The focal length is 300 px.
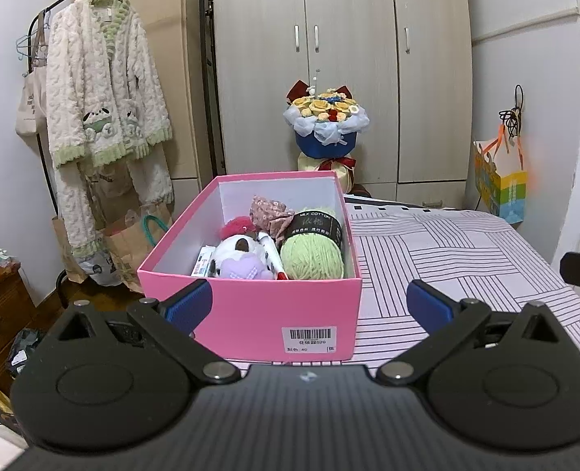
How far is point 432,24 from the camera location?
0.898 m

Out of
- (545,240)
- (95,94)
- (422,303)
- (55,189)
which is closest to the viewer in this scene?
(422,303)

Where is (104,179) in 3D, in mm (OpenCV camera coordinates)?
(-946, -262, 1316)

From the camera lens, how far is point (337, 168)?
3.259 feet

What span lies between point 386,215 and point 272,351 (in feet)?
1.360

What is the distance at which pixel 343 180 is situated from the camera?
1006 mm

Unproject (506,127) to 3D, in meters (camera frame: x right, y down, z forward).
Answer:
(0.706, -0.340, 0.760)

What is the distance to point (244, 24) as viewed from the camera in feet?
3.095

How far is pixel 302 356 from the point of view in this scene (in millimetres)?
292

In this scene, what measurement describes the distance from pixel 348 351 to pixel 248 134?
1.030 meters

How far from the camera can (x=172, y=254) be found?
0.340 m

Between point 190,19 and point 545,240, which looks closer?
point 545,240

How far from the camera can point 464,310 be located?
0.279 ft

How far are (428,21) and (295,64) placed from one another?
1.913 ft

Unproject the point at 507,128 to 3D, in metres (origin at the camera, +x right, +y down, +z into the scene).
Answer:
(0.711, -0.338, 0.761)

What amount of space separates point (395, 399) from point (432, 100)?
1282mm

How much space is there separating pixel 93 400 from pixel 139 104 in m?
1.273

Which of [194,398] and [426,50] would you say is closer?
[194,398]

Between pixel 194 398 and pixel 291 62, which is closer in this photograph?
pixel 194 398

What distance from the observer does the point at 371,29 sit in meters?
0.935

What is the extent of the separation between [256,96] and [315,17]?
0.390 meters

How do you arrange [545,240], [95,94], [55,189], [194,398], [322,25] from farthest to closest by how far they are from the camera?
[55,189] → [322,25] → [95,94] → [545,240] → [194,398]

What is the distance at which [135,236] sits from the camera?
3.657 feet
